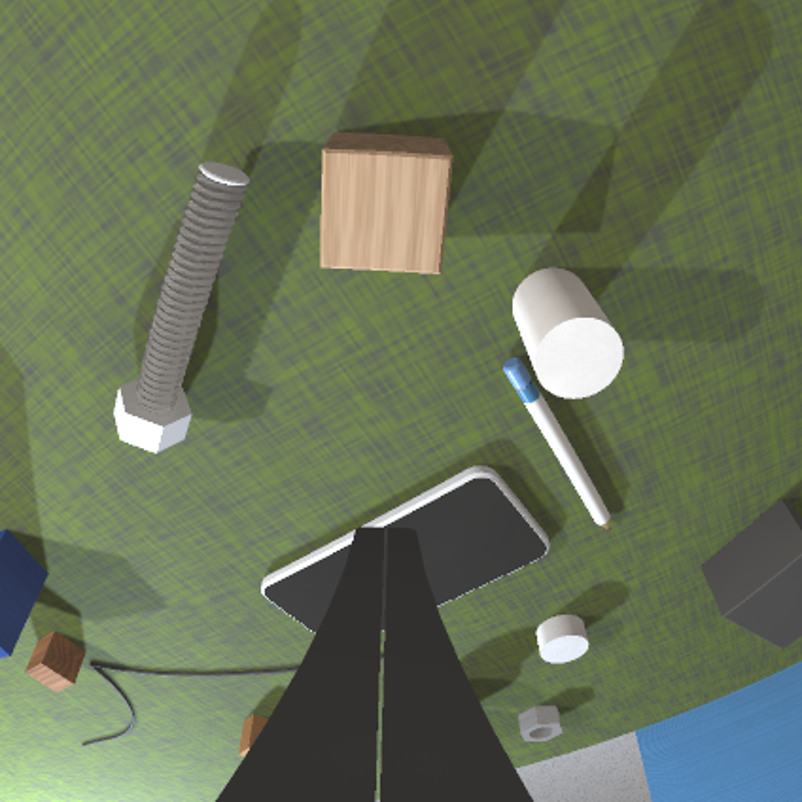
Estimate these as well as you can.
* **the cylinder side relative to gripper (left/right):** Right
* **L/R of the bolt w.r.t. gripper:** Left
* **end effector approach offset of the box @ (778, 577):** 0.107 m
* **fingertips to the phone along approach axis:** 0.138 m
* **lateral correction for the pen:** Right
* **distance from fingertips to the cube @ (384, 203):** 0.111 m
* **the bolt forward offset from the jaw tips along the approach axis:** 0.119 m
* **nearest to tool tip (the cap vs the spot at pixel (647, 328)):** The spot at pixel (647, 328)
